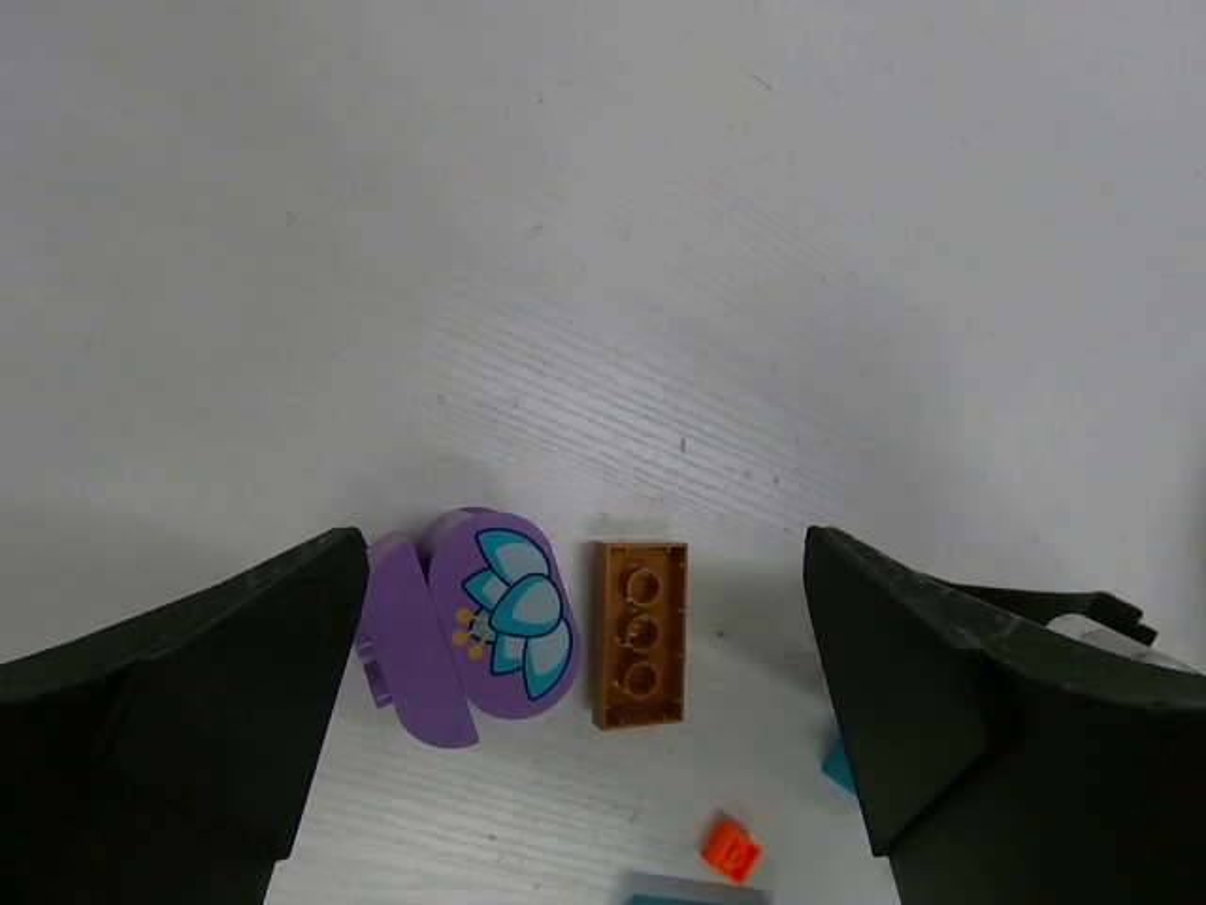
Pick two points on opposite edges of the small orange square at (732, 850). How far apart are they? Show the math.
True size ≈ 2.0 cm
Edges: (711, 837), (754, 864)
Size in pixels = sqrt((754 - 711)^2 + (864 - 837)^2) = 51 px
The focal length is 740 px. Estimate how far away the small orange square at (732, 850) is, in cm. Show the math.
Distance = focal length * true size / size in pixels = 740 * 2.0 / 51 = 29.0 cm
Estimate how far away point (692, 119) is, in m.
0.28
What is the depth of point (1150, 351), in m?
0.38
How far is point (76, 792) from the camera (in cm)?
7.1
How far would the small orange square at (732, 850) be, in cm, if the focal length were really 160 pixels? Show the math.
Distance = focal length * true size / size in pixels = 160 * 2.0 / 51 = 6.3 cm
